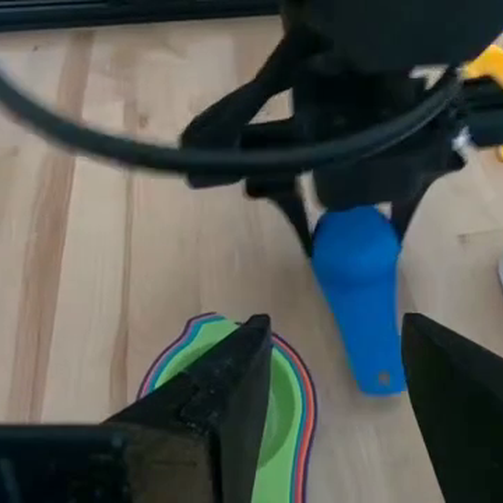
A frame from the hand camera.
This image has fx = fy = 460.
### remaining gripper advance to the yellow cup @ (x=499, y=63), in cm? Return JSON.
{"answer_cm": 34.6}

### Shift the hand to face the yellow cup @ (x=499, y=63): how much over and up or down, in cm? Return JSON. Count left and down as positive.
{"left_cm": -17.7, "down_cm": -7.4}

